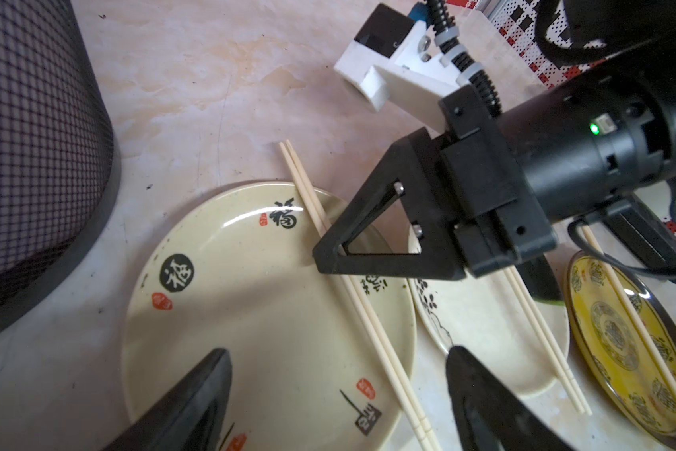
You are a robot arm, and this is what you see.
> Give the lateral move that would center the gripper on the cream plate at (241, 303). Report lengths in cm. Leave out the unit. Use signs: + is right.
-5.3
> How far should I advance the hand so its fingertips are level with the cream plate at (241, 303)? Report lengths in cm. Leave out the unit.
4.7
